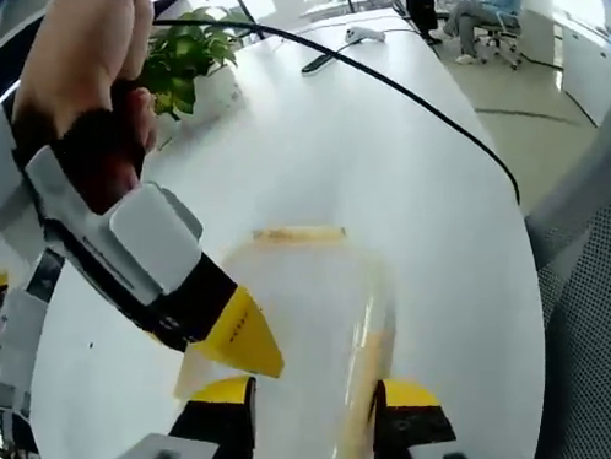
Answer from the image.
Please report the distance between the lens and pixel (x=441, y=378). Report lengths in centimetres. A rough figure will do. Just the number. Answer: 14
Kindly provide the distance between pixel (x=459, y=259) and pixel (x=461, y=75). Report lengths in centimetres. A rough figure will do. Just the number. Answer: 241
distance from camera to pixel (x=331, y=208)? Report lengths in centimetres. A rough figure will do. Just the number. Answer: 26
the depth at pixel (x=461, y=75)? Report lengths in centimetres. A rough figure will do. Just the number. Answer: 169
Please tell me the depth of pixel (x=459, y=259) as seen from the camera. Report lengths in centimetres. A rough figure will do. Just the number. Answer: 18
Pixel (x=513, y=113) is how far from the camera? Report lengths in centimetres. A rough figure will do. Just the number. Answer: 125
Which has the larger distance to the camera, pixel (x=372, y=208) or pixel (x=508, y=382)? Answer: pixel (x=372, y=208)
